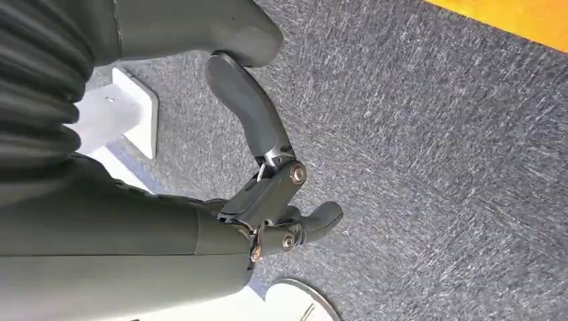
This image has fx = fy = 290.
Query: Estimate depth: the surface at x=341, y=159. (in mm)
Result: 754 millimetres
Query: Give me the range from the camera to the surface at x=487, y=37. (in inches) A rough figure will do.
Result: 19 inches
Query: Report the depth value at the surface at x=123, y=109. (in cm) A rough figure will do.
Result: 119 centimetres
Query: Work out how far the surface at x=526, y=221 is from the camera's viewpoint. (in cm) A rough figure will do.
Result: 56 centimetres
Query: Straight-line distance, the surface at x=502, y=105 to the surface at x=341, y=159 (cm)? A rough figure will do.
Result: 36 centimetres
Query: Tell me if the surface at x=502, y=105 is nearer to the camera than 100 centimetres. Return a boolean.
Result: true
